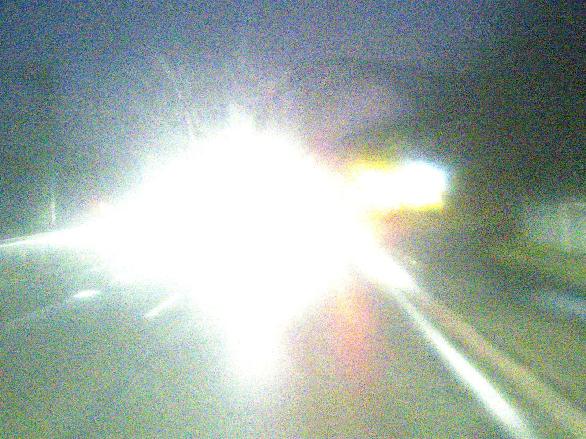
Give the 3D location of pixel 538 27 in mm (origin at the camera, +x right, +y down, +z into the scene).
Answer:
(6613, -5134, 33717)

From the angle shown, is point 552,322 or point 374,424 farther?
point 552,322

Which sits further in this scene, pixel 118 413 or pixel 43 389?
pixel 43 389

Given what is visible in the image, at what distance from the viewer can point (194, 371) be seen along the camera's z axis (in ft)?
37.2

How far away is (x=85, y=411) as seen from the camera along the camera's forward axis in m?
9.33

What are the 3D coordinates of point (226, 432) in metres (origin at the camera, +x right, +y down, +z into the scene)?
(-0.44, 1.41, 8.40)

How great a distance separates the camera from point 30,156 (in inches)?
1635

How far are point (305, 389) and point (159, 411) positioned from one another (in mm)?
1353

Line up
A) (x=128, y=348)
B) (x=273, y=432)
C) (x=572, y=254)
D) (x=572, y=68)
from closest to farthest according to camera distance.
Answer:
(x=273, y=432)
(x=128, y=348)
(x=572, y=254)
(x=572, y=68)

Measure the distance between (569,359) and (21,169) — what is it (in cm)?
3309

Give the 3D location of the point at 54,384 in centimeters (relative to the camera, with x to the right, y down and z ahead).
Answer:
(-207, 142, 1091)

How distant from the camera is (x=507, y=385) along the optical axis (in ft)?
32.8

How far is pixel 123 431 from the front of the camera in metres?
8.58

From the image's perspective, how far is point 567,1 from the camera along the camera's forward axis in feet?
106

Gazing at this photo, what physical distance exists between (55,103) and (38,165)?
84.0 inches

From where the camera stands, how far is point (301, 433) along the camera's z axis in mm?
8212

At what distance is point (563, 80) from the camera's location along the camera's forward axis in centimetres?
3204

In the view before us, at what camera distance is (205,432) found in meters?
8.37

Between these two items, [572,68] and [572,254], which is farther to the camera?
[572,68]

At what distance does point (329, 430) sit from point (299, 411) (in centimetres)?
79

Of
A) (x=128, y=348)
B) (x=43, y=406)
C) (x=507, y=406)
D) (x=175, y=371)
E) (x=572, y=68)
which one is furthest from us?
(x=572, y=68)

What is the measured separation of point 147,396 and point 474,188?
53.9 metres

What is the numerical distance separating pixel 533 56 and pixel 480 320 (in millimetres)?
19984
